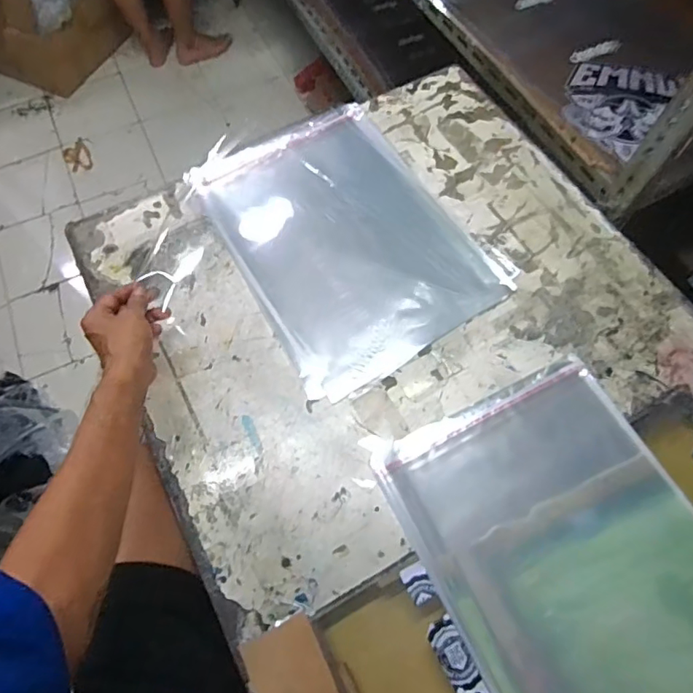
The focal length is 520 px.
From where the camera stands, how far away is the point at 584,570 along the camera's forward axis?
0.724m

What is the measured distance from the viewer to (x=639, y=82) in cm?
81.1

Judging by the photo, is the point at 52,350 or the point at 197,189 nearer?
the point at 197,189

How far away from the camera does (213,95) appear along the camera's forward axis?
77.83 inches

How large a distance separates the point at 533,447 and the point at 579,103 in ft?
1.774

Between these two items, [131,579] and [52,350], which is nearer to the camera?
[131,579]

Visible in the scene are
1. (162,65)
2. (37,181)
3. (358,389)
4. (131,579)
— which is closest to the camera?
(131,579)

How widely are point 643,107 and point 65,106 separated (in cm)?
200.1

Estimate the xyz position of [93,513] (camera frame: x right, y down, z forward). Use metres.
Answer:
(-0.213, 0.141, 0.436)

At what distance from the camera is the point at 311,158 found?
0.817 metres

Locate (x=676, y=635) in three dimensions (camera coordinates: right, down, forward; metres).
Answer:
(0.427, 0.374, 0.677)

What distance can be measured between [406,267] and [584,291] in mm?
246

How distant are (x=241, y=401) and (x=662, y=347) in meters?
0.549

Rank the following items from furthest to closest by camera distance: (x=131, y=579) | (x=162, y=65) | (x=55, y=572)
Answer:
(x=162, y=65), (x=131, y=579), (x=55, y=572)

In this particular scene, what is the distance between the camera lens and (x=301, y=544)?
0.587 meters

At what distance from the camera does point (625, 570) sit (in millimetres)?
701

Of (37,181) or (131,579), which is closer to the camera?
(131,579)

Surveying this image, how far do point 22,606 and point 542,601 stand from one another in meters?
0.670

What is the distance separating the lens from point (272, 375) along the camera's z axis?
2.220 ft

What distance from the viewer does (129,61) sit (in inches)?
80.46

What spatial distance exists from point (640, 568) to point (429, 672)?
32.8cm

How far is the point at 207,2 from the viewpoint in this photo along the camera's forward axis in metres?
2.167

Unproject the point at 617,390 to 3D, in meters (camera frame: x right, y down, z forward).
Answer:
(0.340, 0.055, 0.655)
